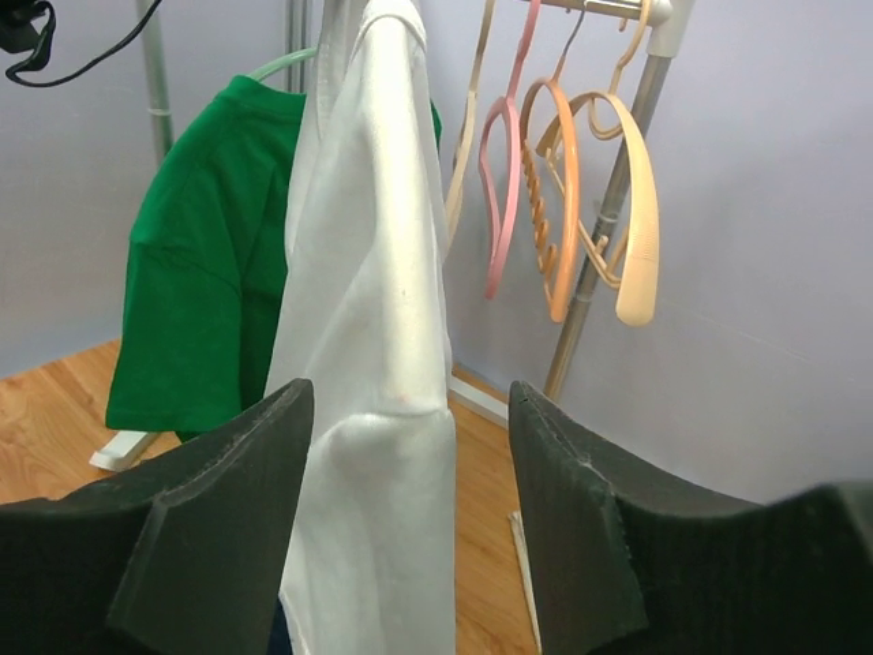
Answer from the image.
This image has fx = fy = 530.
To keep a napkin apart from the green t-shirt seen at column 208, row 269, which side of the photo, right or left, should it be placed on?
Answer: right
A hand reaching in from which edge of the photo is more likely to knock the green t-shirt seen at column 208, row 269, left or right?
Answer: left
